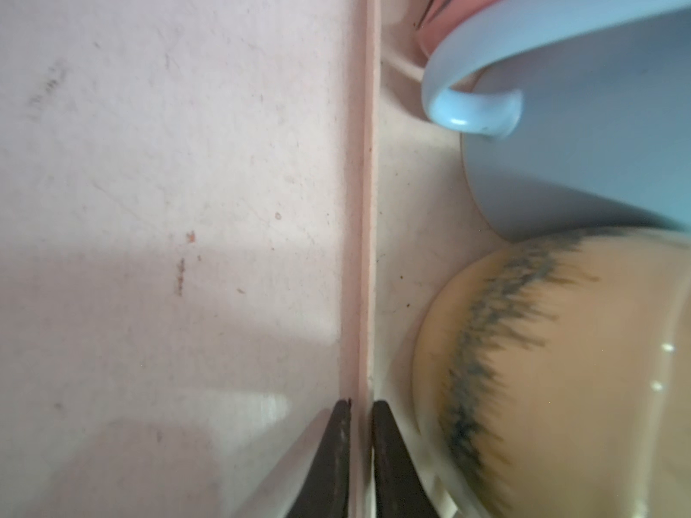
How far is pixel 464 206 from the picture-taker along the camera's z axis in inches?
4.68

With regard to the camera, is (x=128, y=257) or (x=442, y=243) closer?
(x=128, y=257)

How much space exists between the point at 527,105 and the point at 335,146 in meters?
0.060

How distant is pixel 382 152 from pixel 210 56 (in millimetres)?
60

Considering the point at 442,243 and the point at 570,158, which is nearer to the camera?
the point at 570,158

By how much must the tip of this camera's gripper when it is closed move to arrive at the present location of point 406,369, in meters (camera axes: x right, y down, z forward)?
(0.019, -0.009, 0.017)

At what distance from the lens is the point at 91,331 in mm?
81

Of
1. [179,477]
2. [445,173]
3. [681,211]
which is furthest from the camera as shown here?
[445,173]

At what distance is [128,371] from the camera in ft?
0.274

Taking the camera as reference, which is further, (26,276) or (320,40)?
(320,40)

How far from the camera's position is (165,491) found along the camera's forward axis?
8.7 centimetres

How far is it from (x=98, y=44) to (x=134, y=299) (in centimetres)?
6.4

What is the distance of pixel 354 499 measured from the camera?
0.336ft

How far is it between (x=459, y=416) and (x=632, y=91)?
0.268ft

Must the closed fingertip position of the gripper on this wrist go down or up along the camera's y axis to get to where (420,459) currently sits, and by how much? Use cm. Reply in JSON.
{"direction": "down", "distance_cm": 2.3}

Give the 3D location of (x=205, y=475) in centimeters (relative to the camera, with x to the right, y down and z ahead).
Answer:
(-4.2, 6.1, 9.1)

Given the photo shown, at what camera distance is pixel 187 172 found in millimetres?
87

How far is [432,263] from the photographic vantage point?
116 mm

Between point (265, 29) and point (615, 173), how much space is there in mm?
107

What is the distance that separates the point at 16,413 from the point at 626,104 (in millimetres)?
161

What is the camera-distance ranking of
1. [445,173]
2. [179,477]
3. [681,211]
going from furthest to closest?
[445,173] → [179,477] → [681,211]

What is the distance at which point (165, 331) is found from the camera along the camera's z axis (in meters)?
0.086

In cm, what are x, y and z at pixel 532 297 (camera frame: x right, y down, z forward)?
(4.4, 0.8, 6.5)

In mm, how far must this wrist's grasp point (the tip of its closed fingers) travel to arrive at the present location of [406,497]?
37

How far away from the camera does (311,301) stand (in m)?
0.100

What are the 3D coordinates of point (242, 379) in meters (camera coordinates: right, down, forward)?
(-0.032, 0.035, 0.093)

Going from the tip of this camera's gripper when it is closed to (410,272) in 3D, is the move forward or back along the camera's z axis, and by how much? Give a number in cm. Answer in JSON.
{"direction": "forward", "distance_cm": 1.8}
